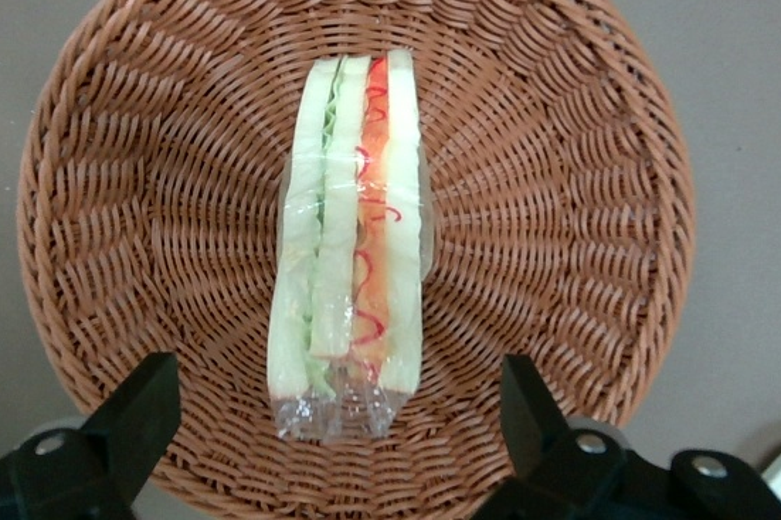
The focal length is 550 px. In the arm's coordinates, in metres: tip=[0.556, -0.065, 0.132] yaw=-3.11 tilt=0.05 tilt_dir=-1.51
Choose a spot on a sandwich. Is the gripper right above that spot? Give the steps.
Sandwich: pixel (350, 235)
Going straight down, the gripper lands at: (345, 359)
Offset right in the picture ≈ 0.001 m
Offset up in the picture ≈ 0.032 m
Picture right, in the arm's axes = (cos(yaw), sin(yaw)) = (cos(-3.11), sin(-3.11)) = (-1.000, -0.032)
Picture up, in the arm's axes = (-sin(yaw), cos(yaw)) = (0.032, -1.000)
Move = offset right × picture right + offset up × picture up = 0.001 × (-1.000, -0.032) + 0.032 × (0.032, -1.000) = (0.000, -0.032) m
New position = tip + move = (0.556, -0.065) + (0.000, -0.032) = (0.556, -0.097) m
Distance to move = √(0.000² + (-0.032)²) = 0.032 m
Lined up (within 0.02 m)? 0.032 ≥ 0.02, so no
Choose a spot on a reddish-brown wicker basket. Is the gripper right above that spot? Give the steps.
Reddish-brown wicker basket: pixel (112, 166)
Going straight down, the gripper lands at: (345, 359)
Offset right in the picture ≈ -0.115 m
Offset up in the picture ≈ 0.053 m
Picture right, in the arm's axes = (cos(yaw), sin(yaw)) = (cos(-3.11), sin(-3.11)) = (-1.000, -0.032)
Picture up, in the arm's axes = (-sin(yaw), cos(yaw)) = (0.032, -1.000)
Move = offset right × picture right + offset up × picture up = -0.115 × (-1.000, -0.032) + 0.053 × (0.032, -1.000) = (0.117, -0.049) m
New position = tip + move = (0.556, -0.065) + (0.117, -0.049) = (0.673, -0.114) m
Distance to move = √(0.117² + (-0.049)²) = 0.127 m
Lined up (within 0.02 m)? 0.127 ≥ 0.02, so no
